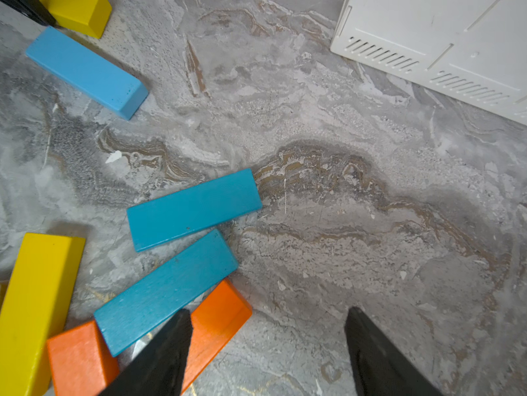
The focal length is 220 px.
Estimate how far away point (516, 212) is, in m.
0.189
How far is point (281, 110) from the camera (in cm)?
19.2
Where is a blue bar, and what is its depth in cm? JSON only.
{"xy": [115, 88], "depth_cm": 17.0}
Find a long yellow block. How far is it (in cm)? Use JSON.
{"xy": [16, 373], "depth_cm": 13.3}
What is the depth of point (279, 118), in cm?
19.1
